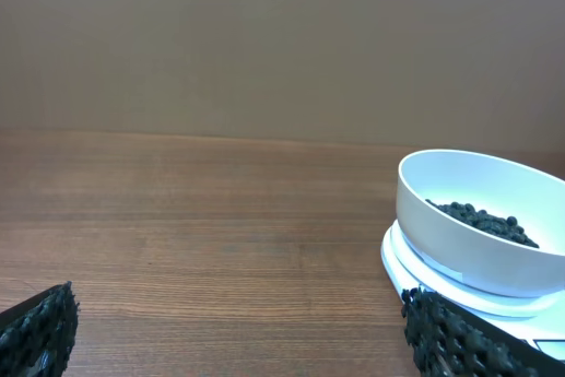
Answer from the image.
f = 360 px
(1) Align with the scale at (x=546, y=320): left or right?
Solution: Right
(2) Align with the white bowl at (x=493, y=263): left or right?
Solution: Right
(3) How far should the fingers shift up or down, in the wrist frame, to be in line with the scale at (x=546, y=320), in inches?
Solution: Down by 6.0 inches
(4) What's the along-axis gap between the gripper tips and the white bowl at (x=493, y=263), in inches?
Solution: 5.0 inches
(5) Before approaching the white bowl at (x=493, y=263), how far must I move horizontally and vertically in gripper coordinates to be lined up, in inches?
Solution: Right by 6.8 inches, then down by 3.5 inches
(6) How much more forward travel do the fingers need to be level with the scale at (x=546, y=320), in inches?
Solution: 5.2 inches
